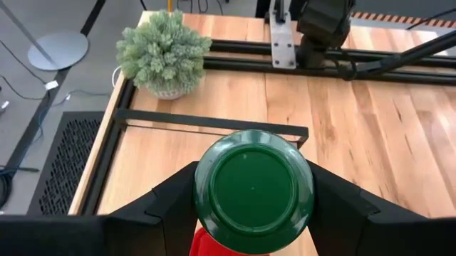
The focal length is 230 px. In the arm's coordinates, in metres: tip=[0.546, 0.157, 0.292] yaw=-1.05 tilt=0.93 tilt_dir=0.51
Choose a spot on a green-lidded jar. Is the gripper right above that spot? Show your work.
Green-lidded jar: pixel (254, 192)
Going straight down, the gripper lands at: (251, 170)
Gap right in the picture ≈ -0.002 m
Gap up in the picture ≈ -0.018 m
Picture right, in the arm's axes = (cos(yaw), sin(yaw)) = (cos(-1.05), sin(-1.05)) = (0.498, -0.867)
Picture up, in the arm's axes = (-sin(yaw), cos(yaw)) = (0.867, 0.498)
Move = gap right * picture right + gap up * picture up = -0.002 * (0.498, -0.867) + (-0.018) * (0.867, 0.498) = (-0.017, -0.007) m
New position = tip + move = (0.546, 0.157) + (-0.017, -0.007) = (0.529, 0.150) m
Distance to move = sqrt((-0.017)^2 + (-0.007)^2) = 0.018 m
Lined up (within 0.02 m)? 0.018 < 0.02, so yes
